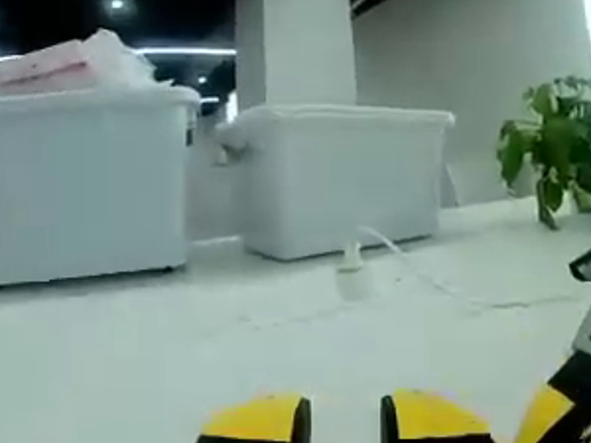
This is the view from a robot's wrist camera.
### Farther one, the spot at <249, 302> or the spot at <552, 119>?
That's the spot at <552, 119>.

### Tell me the distance from the camera to the spot at <540, 109>.
Its depth is about 75.1 cm.

### Depth of the spot at <249, 79> from the viewer?
I'd say 311.1 cm.

### How far away from the viewer does the spot at <253, 319> sit?
Depth: 41.0 cm.

### The spot at <296, 54> and the spot at <391, 363>: which of them is farther from the lens?
The spot at <296, 54> is the more distant one.

### I want to know how far the spot at <391, 363> is from the spot at <249, 302>.
Around 22.0 cm.

